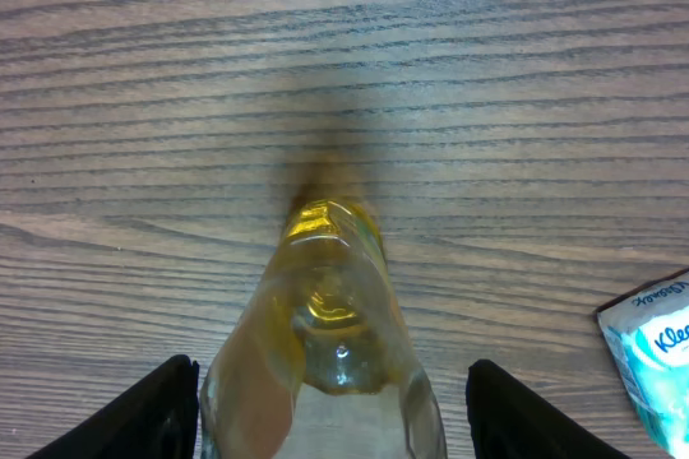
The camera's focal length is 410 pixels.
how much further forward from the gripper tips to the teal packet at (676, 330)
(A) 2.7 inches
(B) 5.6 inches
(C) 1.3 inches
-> A
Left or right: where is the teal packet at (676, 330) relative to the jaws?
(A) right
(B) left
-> A
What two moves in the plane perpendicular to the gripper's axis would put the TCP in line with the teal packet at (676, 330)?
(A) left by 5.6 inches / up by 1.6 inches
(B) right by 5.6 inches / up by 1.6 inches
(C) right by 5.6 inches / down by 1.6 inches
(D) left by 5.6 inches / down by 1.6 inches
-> C
